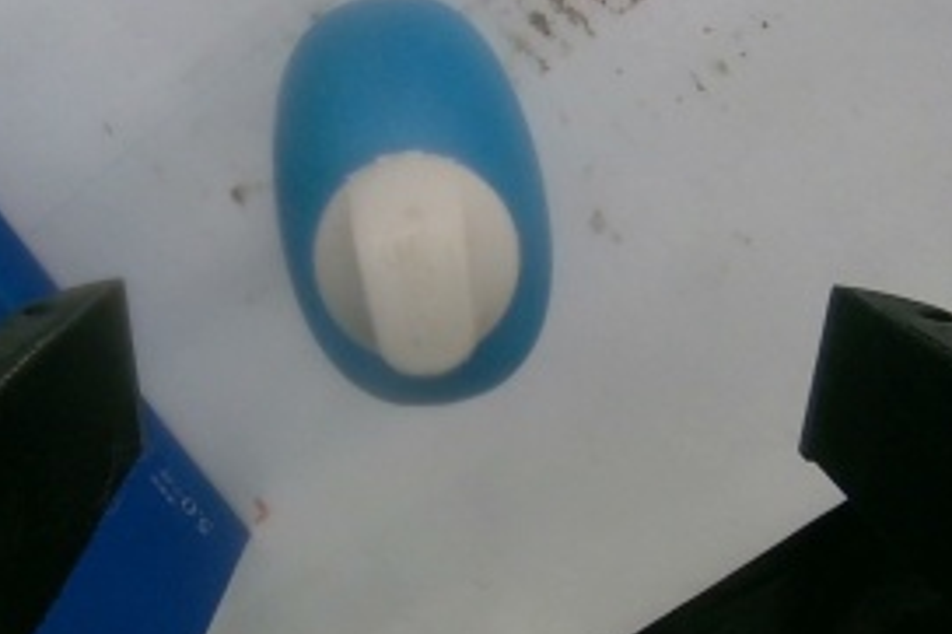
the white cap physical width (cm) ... 3
